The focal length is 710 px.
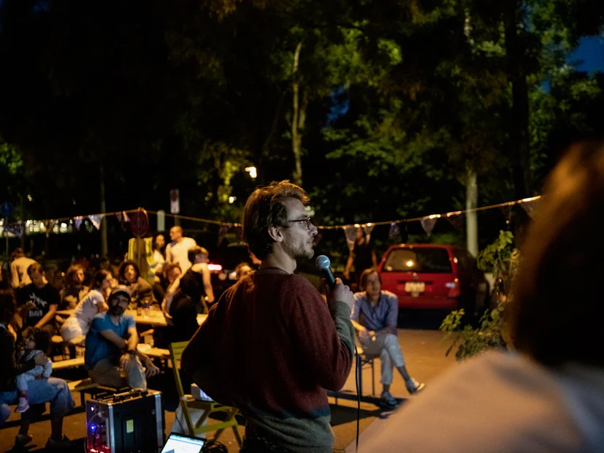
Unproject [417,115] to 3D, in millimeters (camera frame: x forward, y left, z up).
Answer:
(15894, -2586, 2481)

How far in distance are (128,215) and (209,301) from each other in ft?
22.5

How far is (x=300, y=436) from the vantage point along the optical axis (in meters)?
2.45

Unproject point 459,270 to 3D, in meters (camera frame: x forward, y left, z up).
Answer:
(14.90, -3.31, -0.93)

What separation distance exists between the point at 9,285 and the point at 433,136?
949 centimetres

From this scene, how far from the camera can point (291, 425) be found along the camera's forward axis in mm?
2443

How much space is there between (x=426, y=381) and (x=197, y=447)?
192 inches

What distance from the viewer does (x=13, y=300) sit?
247 inches

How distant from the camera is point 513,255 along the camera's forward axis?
6557 millimetres

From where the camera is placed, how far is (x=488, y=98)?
14.8 meters

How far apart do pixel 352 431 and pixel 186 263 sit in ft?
23.9

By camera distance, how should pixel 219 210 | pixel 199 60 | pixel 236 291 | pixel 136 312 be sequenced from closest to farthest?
1. pixel 236 291
2. pixel 136 312
3. pixel 199 60
4. pixel 219 210

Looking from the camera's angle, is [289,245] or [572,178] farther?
[289,245]

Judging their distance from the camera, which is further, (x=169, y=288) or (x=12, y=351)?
(x=169, y=288)

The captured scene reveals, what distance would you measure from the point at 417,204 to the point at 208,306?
17346mm

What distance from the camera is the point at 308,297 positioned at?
2.46 metres

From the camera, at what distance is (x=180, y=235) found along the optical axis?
1425cm

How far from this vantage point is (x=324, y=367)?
7.81ft

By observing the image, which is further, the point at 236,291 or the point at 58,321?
the point at 58,321

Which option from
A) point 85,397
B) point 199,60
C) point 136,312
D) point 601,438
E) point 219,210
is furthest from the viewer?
point 219,210

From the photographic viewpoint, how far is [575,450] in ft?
2.75

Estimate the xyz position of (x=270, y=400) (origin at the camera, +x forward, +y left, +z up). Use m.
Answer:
(2.44, 0.11, -0.60)

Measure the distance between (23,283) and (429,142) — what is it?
9.60 metres
